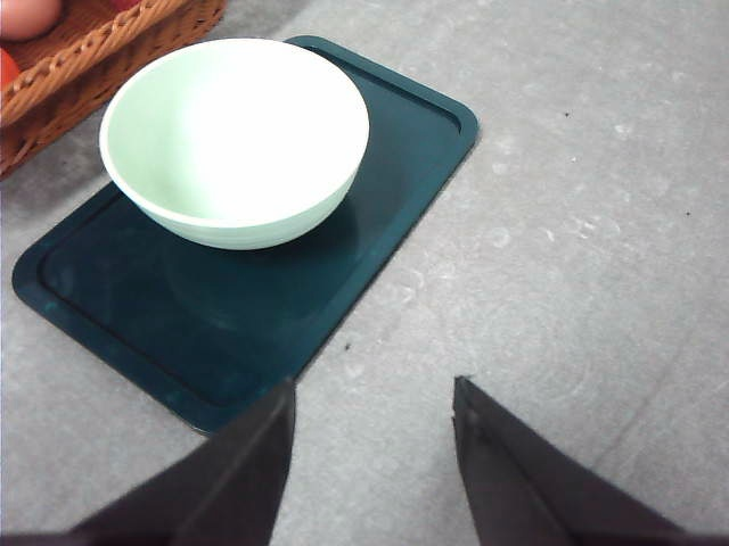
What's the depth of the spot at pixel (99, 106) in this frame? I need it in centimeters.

34.0 cm

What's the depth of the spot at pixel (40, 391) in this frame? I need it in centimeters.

25.0 cm

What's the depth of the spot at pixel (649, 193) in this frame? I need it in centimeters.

34.0 cm

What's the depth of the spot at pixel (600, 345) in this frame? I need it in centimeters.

28.2 cm

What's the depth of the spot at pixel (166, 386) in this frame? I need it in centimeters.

24.7 cm

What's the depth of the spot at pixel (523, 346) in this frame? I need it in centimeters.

27.9 cm

